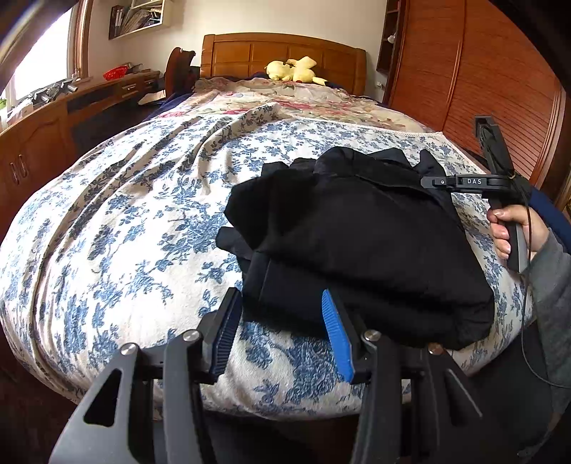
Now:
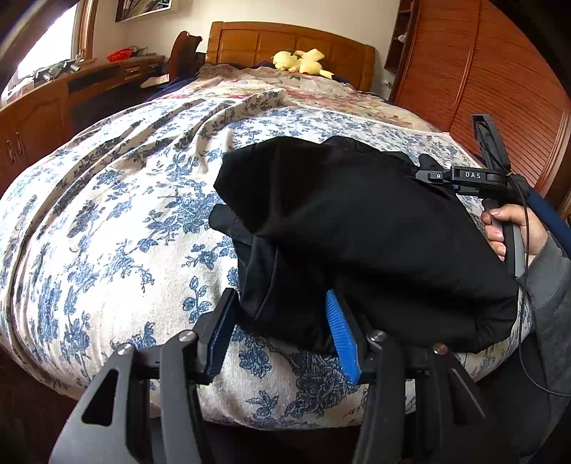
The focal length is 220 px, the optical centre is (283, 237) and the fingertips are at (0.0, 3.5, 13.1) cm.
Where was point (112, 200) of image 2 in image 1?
[125, 223]
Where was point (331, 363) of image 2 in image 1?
[322, 356]
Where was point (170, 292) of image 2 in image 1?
[187, 304]
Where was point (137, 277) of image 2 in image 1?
[158, 293]
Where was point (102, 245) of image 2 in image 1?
[122, 266]
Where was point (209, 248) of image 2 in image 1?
[217, 265]
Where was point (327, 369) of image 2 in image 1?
[319, 361]
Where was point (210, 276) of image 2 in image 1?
[219, 289]
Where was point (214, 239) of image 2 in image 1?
[221, 256]
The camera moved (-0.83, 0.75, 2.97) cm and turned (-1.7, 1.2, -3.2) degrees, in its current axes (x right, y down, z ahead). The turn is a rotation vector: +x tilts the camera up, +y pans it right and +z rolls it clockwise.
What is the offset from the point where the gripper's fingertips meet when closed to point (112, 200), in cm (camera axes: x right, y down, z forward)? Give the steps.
Match in image 1: (125, 223)
Lens distortion: too large to triangulate
Estimated depth ≈ 18.9 cm
Right of the camera ≈ -19.3 cm
Down from the camera ≈ -4.2 cm
Offset = (right, down, depth) - fingertips = (-19.3, -4.2, 18.9) - (0.0, 3.5, 13.1) = (-19.3, -7.7, 5.8) cm
Between the fingers? no
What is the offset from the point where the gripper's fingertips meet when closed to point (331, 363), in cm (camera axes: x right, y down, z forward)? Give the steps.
Match in image 1: (322, 356)
Lens distortion: large, but it has little effect on this depth
Corrected for the turn = (322, 356) rotated by (1.7, -1.2, 3.2) degrees = (310, 349)
Disparity in x = 310 - 331 = -21 px
Pixels from centre = 310 - 283 = 27 px
Depth = (focal length · move right - pixels from centre · move ahead) / disparity = (220 · (-0.83) - 27 · 2.97) / (-21) = (-182.6 - 80.19) / (-21) = -262.79 / (-21) = 12.5 cm
Right of the camera ≈ 3.1 cm
Down from the camera ≈ 8.3 cm
Offset = (right, down, depth) - fingertips = (3.1, 8.3, 12.5) - (0.0, 3.5, 13.1) = (3.1, 4.8, -0.6) cm
Between the fingers? no
